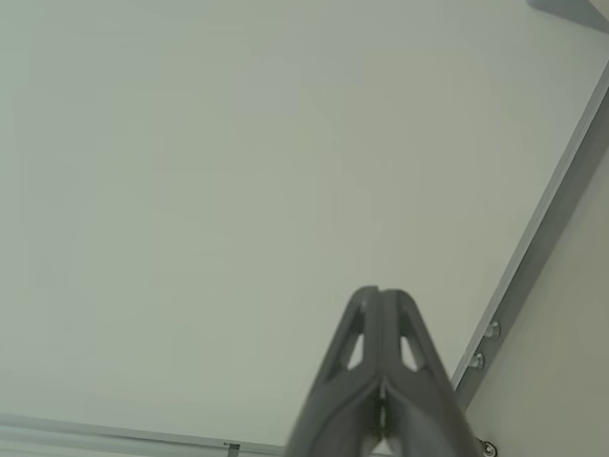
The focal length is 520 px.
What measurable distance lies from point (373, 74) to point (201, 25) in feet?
0.777

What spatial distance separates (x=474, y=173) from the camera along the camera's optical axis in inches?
31.25

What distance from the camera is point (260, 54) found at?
2.370 ft

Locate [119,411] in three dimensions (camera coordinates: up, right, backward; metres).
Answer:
(-0.365, -0.367, -1.044)

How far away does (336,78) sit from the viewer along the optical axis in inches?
28.86

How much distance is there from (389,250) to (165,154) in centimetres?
38.2

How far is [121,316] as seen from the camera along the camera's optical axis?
932 mm

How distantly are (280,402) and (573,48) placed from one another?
815 mm

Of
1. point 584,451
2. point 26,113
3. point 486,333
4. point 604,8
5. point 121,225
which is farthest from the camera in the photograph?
point 486,333

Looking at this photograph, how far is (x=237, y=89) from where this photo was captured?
0.745 meters

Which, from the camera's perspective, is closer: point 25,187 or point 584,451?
point 584,451

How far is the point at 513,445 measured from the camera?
2.814 ft

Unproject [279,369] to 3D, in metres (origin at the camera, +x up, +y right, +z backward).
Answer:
(-0.274, -0.047, -0.992)

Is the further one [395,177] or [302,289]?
[302,289]

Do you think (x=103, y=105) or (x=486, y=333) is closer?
(x=103, y=105)

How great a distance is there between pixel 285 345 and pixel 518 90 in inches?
23.32

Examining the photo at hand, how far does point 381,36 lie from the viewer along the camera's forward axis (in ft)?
2.310

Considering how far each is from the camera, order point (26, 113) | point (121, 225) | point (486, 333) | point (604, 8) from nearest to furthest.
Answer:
point (604, 8), point (26, 113), point (121, 225), point (486, 333)

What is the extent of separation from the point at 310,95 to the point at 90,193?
1.202 feet

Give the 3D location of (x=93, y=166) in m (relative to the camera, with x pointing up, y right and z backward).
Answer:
(0.090, -0.307, -0.801)

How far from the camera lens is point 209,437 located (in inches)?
42.65

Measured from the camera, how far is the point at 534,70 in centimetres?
71.6

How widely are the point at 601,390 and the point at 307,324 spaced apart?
0.495 meters
